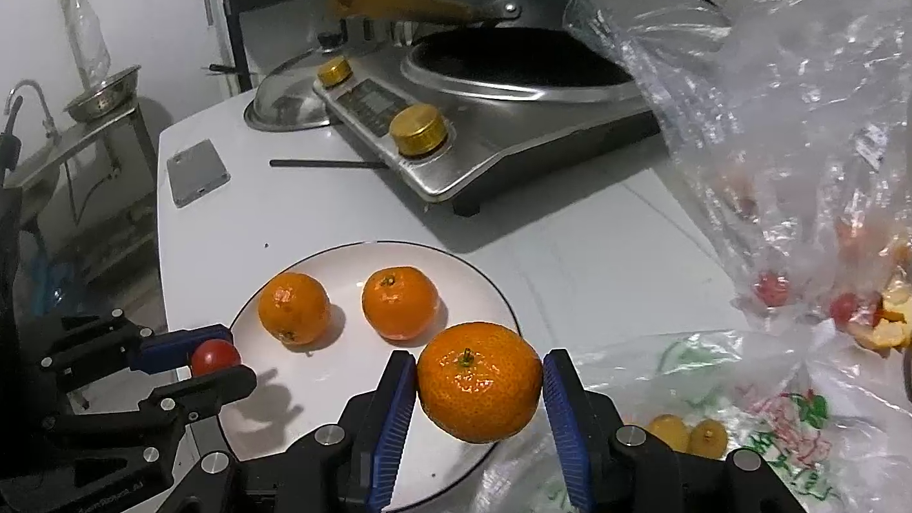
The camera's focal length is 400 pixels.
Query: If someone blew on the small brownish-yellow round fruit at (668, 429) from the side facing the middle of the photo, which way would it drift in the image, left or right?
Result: Right
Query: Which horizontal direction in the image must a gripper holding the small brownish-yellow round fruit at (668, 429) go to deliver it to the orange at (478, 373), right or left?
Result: Left
